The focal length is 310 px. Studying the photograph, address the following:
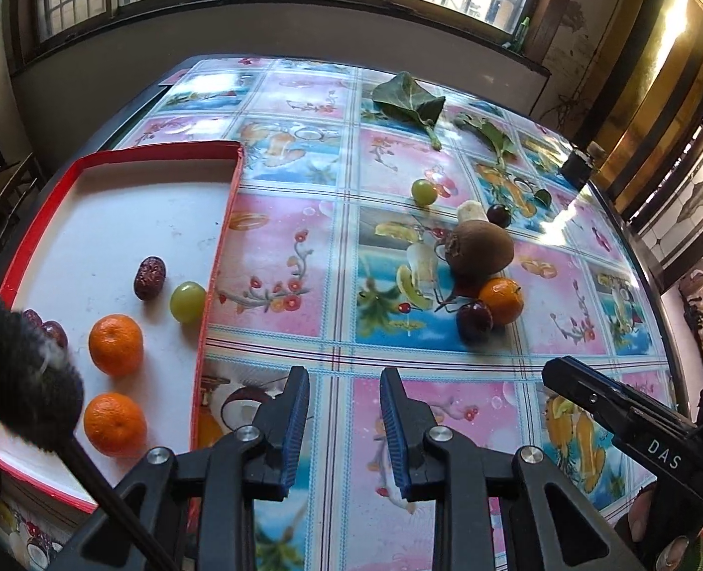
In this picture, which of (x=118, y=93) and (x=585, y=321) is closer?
(x=585, y=321)

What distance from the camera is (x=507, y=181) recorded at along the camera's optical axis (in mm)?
352

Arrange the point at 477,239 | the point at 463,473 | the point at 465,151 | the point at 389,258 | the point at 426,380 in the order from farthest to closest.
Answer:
1. the point at 465,151
2. the point at 389,258
3. the point at 477,239
4. the point at 426,380
5. the point at 463,473

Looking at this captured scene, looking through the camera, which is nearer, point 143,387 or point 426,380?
point 143,387

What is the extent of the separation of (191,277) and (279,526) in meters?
0.168

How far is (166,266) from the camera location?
0.192 metres

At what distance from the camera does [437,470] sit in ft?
0.205

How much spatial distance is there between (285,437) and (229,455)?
1.7 centimetres

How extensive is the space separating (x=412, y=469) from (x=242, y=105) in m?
0.431

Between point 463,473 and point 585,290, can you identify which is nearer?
point 463,473

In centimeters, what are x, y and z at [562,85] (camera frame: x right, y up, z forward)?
(98.7, 94.1, 94.1)

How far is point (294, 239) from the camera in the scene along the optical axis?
0.230 meters

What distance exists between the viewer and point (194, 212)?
0.224 meters

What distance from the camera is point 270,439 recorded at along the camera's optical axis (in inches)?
2.96

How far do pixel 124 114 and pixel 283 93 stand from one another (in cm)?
24.6

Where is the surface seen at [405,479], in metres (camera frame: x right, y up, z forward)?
(0.013, -0.046, 0.062)

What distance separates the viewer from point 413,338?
7.97 inches

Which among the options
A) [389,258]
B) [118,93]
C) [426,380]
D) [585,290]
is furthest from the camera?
[118,93]

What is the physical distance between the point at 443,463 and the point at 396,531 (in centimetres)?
11.5

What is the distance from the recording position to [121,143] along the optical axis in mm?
273

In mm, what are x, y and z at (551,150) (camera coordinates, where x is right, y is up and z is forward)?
(390, 265, 462)

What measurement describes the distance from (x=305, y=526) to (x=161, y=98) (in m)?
0.537

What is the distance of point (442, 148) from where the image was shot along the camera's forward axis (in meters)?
0.358
